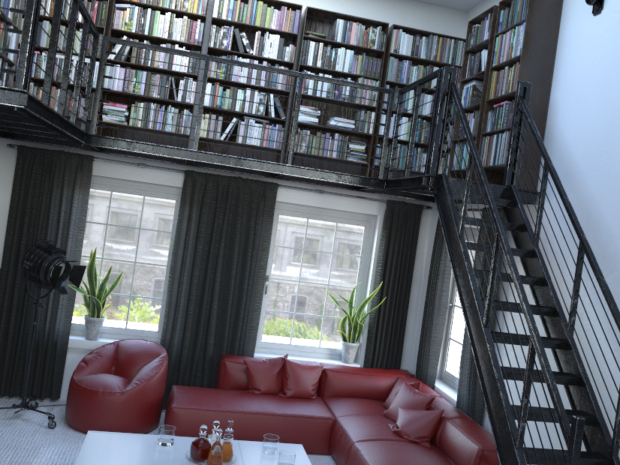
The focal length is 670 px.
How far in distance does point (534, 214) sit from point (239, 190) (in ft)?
9.52

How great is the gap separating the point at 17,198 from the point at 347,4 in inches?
149

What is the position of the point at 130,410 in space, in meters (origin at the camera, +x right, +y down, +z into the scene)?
(-1.52, 1.52, 5.74)

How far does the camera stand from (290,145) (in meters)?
5.91

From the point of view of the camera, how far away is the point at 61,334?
640 cm

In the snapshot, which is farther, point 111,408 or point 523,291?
point 111,408

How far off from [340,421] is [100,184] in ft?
10.7

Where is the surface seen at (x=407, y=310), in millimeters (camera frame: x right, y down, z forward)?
(1036, 827, 7072)

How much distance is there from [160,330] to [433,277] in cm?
283

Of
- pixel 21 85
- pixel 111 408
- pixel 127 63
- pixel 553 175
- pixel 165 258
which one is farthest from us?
pixel 165 258

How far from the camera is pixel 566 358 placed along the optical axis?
406 centimetres

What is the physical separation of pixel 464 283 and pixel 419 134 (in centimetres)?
284

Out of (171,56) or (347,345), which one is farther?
(347,345)

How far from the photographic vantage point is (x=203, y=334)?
6702 millimetres

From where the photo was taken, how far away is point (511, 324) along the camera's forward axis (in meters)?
5.34

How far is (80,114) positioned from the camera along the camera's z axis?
6.23m

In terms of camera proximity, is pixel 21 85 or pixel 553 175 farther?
pixel 553 175

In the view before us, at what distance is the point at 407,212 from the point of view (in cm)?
702

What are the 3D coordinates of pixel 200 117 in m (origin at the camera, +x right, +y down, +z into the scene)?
(-0.95, -1.00, 5.76)

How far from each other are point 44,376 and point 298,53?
3975 mm

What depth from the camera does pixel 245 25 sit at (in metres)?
6.48

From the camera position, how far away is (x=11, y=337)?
6336 mm

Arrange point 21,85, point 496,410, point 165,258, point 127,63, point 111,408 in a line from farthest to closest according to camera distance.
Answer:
point 165,258, point 127,63, point 111,408, point 496,410, point 21,85
